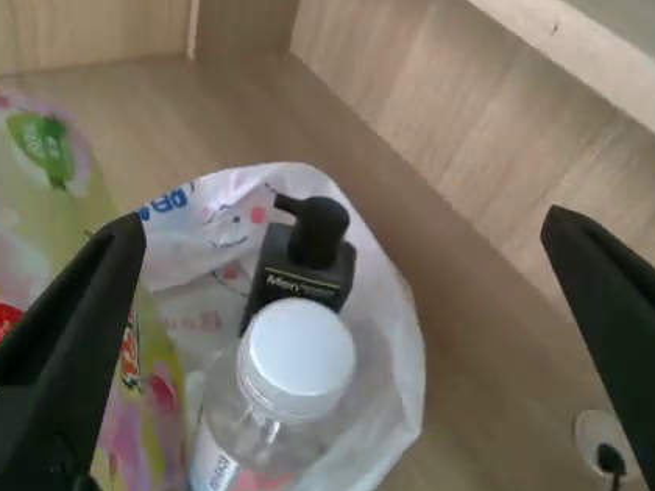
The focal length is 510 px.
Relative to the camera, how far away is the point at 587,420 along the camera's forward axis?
409 mm

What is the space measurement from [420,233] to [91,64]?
0.381 m

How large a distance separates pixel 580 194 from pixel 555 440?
0.631 ft

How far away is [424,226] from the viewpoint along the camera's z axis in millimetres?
508

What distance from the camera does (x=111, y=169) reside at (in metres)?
0.428

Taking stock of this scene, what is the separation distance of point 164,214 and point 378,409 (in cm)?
19.5

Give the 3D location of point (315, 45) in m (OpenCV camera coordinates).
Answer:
(-0.015, -0.239, 0.609)

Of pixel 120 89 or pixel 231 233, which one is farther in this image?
pixel 120 89

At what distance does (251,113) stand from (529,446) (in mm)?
405

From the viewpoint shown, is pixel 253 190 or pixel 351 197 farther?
pixel 351 197

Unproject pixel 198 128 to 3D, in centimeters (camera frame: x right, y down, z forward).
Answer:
(-12.8, -11.6, 50.0)

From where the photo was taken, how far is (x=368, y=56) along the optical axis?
1.791 ft

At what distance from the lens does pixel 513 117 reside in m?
0.439

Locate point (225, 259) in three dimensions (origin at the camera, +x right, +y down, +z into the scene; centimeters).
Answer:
(-7.8, 1.1, 38.2)

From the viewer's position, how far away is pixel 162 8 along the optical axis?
541 millimetres

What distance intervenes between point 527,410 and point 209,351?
24.8cm

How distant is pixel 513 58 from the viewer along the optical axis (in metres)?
0.425

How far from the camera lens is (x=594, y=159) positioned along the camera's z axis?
39.8 centimetres

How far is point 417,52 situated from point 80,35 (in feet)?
1.117

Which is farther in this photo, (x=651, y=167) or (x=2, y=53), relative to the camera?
(x=2, y=53)

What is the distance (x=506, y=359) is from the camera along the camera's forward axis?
1.401ft
